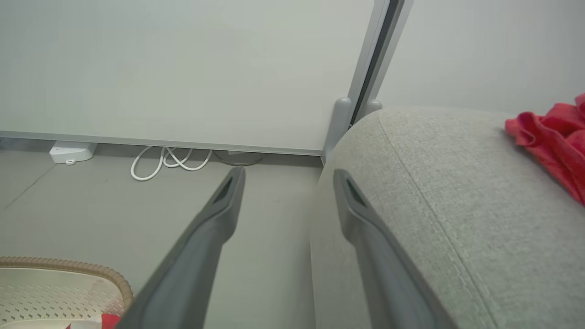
Query: Locate the seat with one point. Not visible? Then just say 'null'.
Result: (457, 205)
Query: I'd like to know which is nearer the camera: the spot at pixel (349, 268) or the spot at pixel (341, 191).
Result: spot at pixel (341, 191)
Query: Point to the white adapter. Not visible? Then just say 'null'.
Result: (71, 152)
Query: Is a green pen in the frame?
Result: No
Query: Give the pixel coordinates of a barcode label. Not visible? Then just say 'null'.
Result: null
